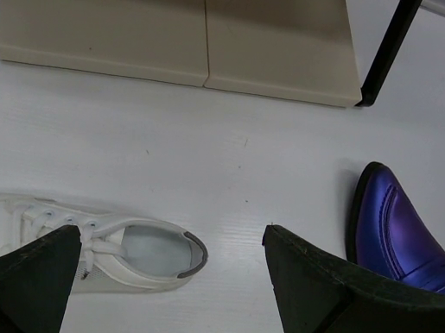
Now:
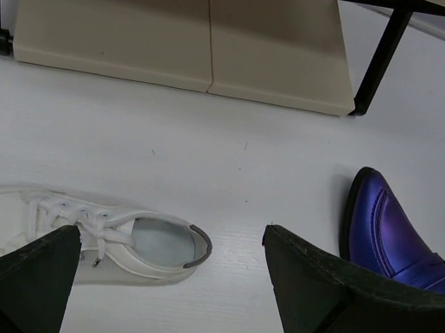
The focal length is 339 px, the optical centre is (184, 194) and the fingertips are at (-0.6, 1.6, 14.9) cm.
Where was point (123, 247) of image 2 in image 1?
[113, 257]
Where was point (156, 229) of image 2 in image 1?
[150, 235]
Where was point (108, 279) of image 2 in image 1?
[99, 289]
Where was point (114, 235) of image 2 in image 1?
[102, 246]
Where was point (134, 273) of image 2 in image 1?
[126, 284]
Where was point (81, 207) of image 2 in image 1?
[68, 216]
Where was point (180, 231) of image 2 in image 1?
[175, 238]
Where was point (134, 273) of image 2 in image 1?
[126, 283]
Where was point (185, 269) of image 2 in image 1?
[179, 279]
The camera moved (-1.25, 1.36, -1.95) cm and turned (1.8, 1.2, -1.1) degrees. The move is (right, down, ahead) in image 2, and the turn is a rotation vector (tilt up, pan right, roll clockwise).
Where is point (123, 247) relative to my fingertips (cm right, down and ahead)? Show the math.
In image 1: (113, 257)
Lens distortion: small
Without the rotation = (113, 257) rotated by (-1.8, -1.2, 1.1) degrees = (104, 267)
Shift in y = 267 − 247 = 20 px
Pixels from centre = 267 − 194 = 73 px
Depth = (focal length × move down − pixels from centre × move ahead) / shift = (339 × 1.36 − 73 × (-1.95)) / 20 = (461.04 − (-142.35)) / 20 = 603.39 / 20 = 30.2 cm
Right of the camera = (x − centre x) × depth / focal length = (123 − 184) × 30.2 / 339 = -5.4 cm
Down from the camera = (y − centre y) × depth / focal length = (247 − 194) × 30.2 / 339 = 4.7 cm
From the fingertips = (right, down, depth) − fingertips = (-5.4, 4.7, 30.2) − (-0.6, 1.6, 14.9) = (-4.8, 3.1, 15.3) cm
Would the fingertips close on that exact spot? no
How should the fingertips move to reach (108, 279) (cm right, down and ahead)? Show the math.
In image 1: (99, 289)
Lens distortion: small
Without the rotation = (99, 289) rotated by (-1.8, -1.2, 1.1) degrees = (89, 299)
Shift in y = 299 − 279 = 20 px
Pixels from centre = 299 − 194 = 105 px
Depth = (focal length × move down − pixels from centre × move ahead) / shift = (339 × 1.36 − 105 × (-1.95)) / 20 = (461.04 − (-204.75)) / 20 = 665.79 / 20 = 33.3 cm
Right of the camera = (x − centre x) × depth / focal length = (108 − 184) × 33.3 / 339 = -7.5 cm
Down from the camera = (y − centre y) × depth / focal length = (279 − 194) × 33.3 / 339 = 8.3 cm
From the fingertips = (right, down, depth) − fingertips = (-7.5, 8.3, 33.3) − (-0.6, 1.6, 14.9) = (-6.9, 6.7, 18.4) cm
Would the fingertips close on that exact spot? no
